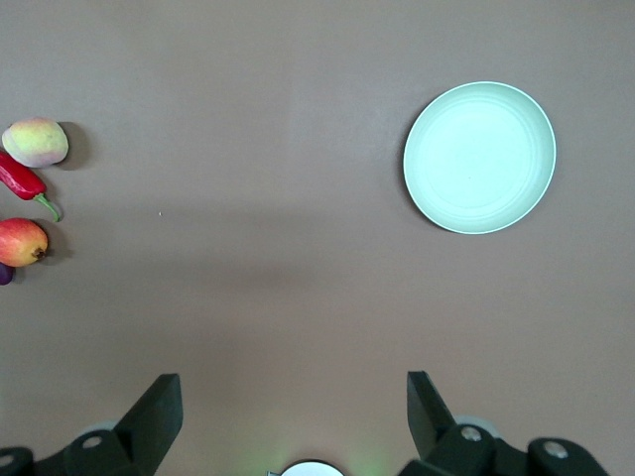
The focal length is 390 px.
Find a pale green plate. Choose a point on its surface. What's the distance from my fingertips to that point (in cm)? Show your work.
Where the fingertips would meet: at (294, 379), depth ≈ 16.4 cm
Pale green plate: at (479, 157), depth ≈ 59.3 cm
Ahead = object depth − fingertip depth = 59.3 − 16.4 = 42.9 cm
Right of the fingertips ≈ 25.9 cm
Down from the fingertips ≈ -18.8 cm
Distance = √(ahead² + right² + down²) = √(42.9² + 25.9² + (-18.8)²) = 53.5 cm
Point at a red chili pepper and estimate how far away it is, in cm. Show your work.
Pixel: (20, 178)
Opposite edges: (20, 199), (36, 176)
Size in pixels = √((36 − 20)² + (199 − 176)²) = 28 px
Physical size ≈ 4.4 cm
Distance from the camera = focal length × physical size ÷ size in pixels = 390 × 4.4 ÷ 28 = 61.3 cm
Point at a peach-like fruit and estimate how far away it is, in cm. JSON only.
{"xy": [35, 143], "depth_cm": 57.1}
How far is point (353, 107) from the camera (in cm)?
59.1
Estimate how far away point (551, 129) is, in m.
0.567
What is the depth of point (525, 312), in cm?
64.0
